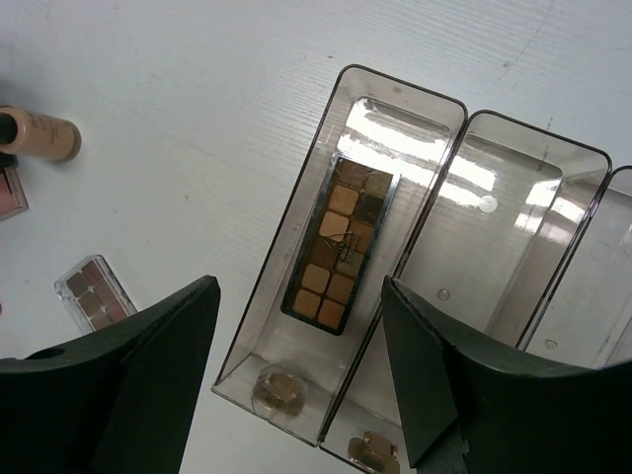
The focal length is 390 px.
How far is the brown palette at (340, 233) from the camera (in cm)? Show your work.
True size ≈ 12.4 cm
Edge pixels: (308, 322), (365, 166)
Apparent size = √((365 − 308)² + (322 − 166)²) = 166 px
Distance from the camera = focal length × true size / apparent size = 390 × 12.4 / 166 = 29.1 cm
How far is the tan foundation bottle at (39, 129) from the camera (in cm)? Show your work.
True size ≈ 3.3 cm
Edge pixels: (36, 156), (42, 115)
Apparent size = √((42 − 36)² + (156 − 115)²) = 41 px
Distance from the camera = focal length × true size / apparent size = 390 × 3.3 / 41 = 31.4 cm
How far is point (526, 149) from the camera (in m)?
0.246
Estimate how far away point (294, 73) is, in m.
0.290
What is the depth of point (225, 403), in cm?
32.6
